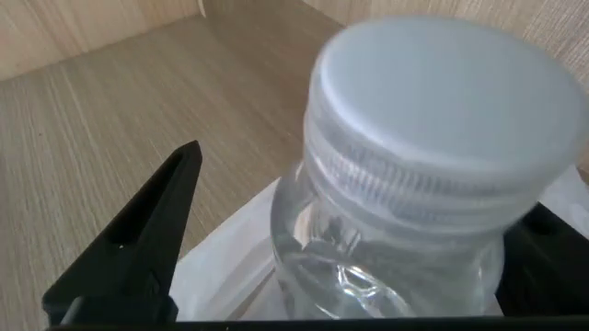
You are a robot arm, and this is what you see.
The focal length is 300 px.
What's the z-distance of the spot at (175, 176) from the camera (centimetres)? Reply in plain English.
The depth of the spot at (175, 176) is 9.1 cm.
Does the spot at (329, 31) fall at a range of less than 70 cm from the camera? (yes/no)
Yes
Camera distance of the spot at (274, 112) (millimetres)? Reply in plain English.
The spot at (274, 112) lies at roughly 308 mm from the camera.
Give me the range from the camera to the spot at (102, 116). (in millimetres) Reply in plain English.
The spot at (102, 116) is at a depth of 315 mm.
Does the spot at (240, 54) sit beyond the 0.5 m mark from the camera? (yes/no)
No
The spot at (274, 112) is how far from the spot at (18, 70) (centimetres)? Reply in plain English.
distance from the spot at (18, 70) to the spot at (274, 112) is roughly 32.2 cm
